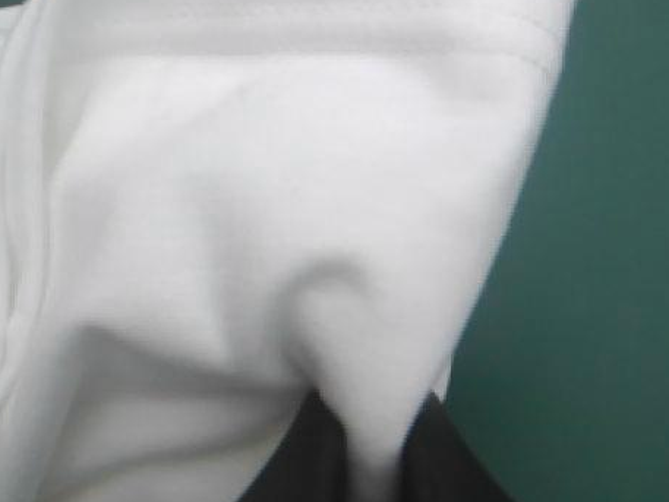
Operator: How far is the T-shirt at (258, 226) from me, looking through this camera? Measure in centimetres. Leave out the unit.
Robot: 11.9
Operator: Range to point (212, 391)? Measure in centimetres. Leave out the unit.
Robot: 13.1
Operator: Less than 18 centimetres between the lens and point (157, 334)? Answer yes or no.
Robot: Yes
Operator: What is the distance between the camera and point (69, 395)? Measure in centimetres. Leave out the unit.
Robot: 13.8
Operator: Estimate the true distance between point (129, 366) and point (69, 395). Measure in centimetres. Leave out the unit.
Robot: 1.5
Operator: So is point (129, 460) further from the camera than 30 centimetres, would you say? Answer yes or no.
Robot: No
